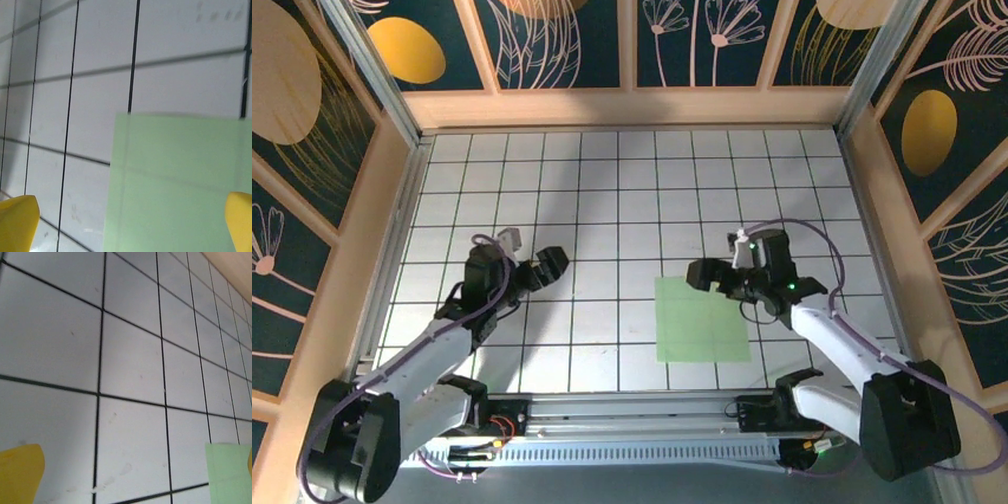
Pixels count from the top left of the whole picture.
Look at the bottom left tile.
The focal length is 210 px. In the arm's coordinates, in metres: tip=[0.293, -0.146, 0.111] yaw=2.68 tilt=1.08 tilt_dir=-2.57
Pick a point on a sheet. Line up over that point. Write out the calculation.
Sheet: at (227, 473)
Going straight down, the gripper lands at: (54, 458)
Error right in the image ≈ 0.279 m
Error up in the image ≈ -0.015 m
Image right, in the arm's axes = (cos(yaw), sin(yaw)) = (cos(2.68), sin(2.68)) = (-0.895, 0.445)
Image up, in the arm's axes = (-sin(yaw), cos(yaw)) = (-0.445, -0.895)
Move = error right · image right + error up · image up = 0.279 · (-0.895, 0.445) + (-0.015) · (-0.445, -0.895) = (-0.243, 0.138) m
New position = tip + move = (0.293, -0.146) + (-0.243, 0.138) = (0.050, -0.008) m
Distance to move = √((-0.243)² + 0.138²) = 0.279 m
Lined up before moving (within 0.02 m)? 0.279 ≥ 0.02, so no
